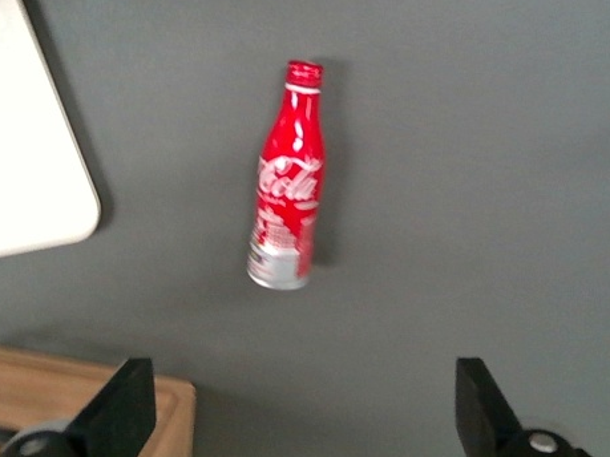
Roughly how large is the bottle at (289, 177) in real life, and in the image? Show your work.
True span ≈ 18.4 cm
Edge pixels: (274, 287), (306, 62)
Apparent span = √((306 − 274)² + (287 − 62)²) = 227 px
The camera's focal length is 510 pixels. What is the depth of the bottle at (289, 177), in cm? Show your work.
Depth = focal length × true span / apparent span = 510 × 18.4 / 227 = 41.3 cm
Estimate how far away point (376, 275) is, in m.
0.471
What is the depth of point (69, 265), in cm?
48.3
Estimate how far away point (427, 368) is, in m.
0.501
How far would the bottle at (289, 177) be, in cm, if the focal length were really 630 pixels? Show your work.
Depth = focal length × true span / apparent span = 630 × 18.4 / 227 = 51.1 cm
